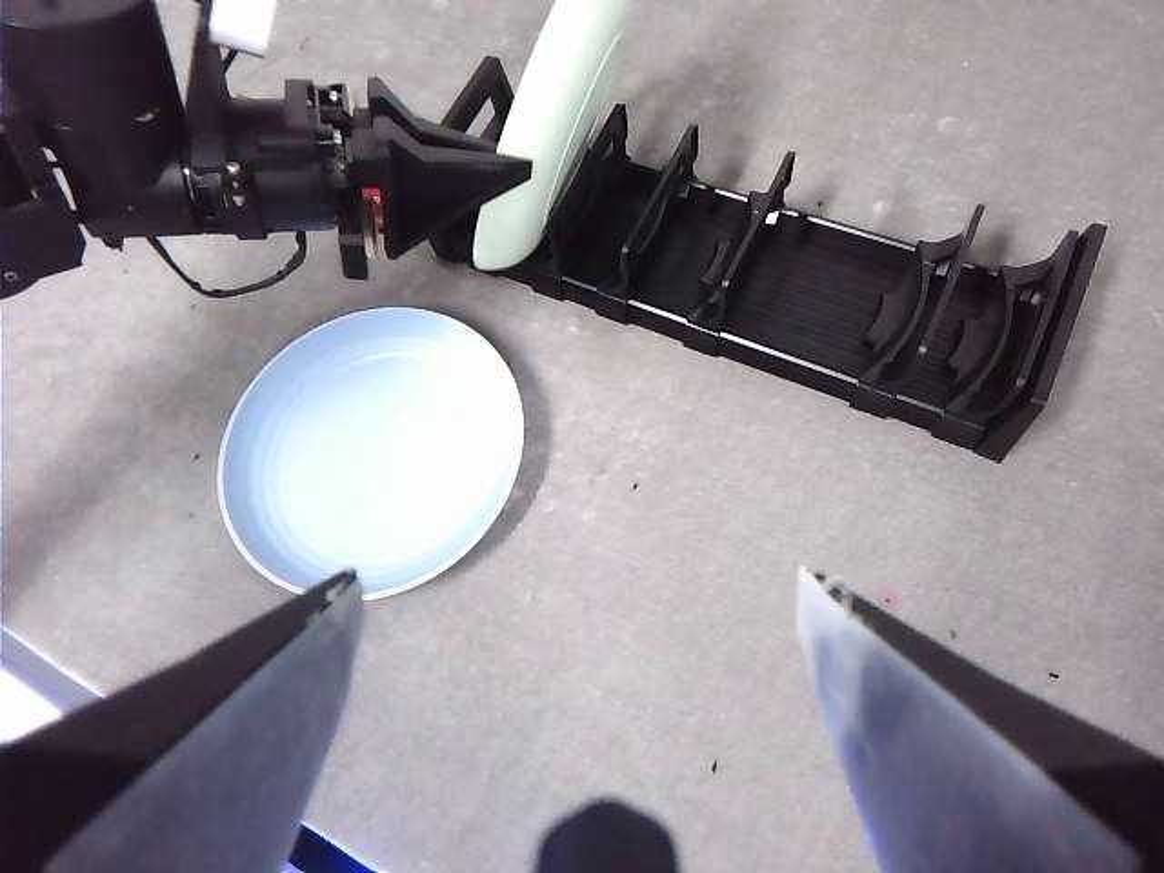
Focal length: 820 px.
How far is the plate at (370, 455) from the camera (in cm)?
53.4
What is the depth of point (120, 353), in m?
0.600
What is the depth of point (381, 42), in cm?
69.1
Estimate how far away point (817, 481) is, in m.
0.494
